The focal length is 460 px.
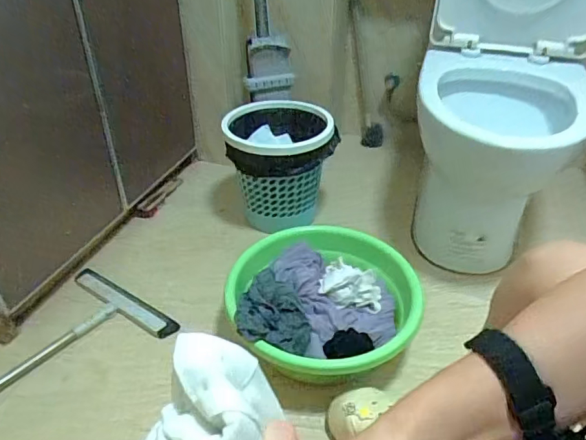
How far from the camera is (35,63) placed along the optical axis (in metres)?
0.959

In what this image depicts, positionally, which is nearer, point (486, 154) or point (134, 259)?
point (486, 154)

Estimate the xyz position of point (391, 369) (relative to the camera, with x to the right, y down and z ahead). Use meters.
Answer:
(0.186, 0.282, 0.867)

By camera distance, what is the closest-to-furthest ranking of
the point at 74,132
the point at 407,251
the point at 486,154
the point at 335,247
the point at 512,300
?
the point at 512,300, the point at 486,154, the point at 335,247, the point at 74,132, the point at 407,251

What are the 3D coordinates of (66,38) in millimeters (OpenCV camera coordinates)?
(-448, -359, 913)

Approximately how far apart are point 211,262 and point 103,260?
0.250 m

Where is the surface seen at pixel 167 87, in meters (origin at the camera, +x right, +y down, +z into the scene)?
(-0.352, -0.374, 1.297)

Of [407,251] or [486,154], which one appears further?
[407,251]

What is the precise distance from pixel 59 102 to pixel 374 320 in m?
0.824

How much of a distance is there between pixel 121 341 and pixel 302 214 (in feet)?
1.672

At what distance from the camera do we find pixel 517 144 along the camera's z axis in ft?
3.571

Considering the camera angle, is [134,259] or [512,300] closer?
[512,300]

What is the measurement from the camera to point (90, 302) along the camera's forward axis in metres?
0.977

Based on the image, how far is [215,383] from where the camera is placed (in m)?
0.210

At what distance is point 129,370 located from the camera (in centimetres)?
86.3

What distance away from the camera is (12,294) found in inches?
34.57

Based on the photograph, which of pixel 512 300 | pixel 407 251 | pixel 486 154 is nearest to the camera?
pixel 512 300

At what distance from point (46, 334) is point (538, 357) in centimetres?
92.5

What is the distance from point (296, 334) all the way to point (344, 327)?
0.321ft

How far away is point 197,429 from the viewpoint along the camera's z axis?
20.7 centimetres

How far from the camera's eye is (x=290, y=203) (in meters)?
1.130

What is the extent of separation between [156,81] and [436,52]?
2.412ft

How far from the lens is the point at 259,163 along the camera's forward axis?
3.384 feet
